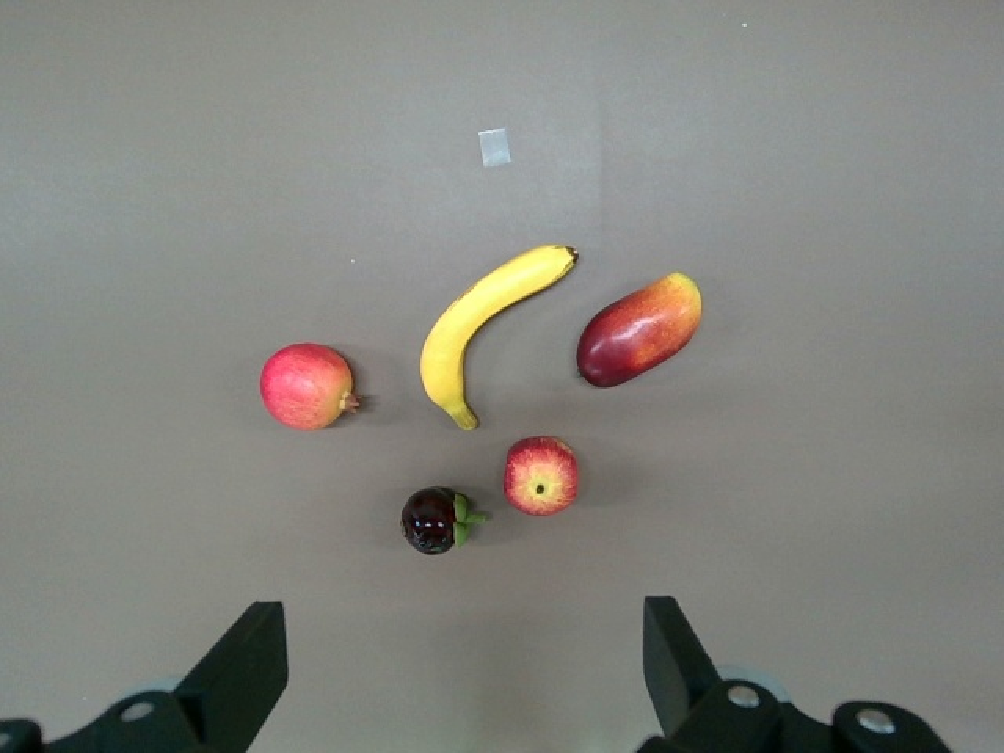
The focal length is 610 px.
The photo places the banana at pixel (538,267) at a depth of 52.2 centimetres.
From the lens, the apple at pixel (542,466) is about 52.9 centimetres away.
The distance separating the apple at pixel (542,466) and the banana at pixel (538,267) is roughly 17.2 centimetres.
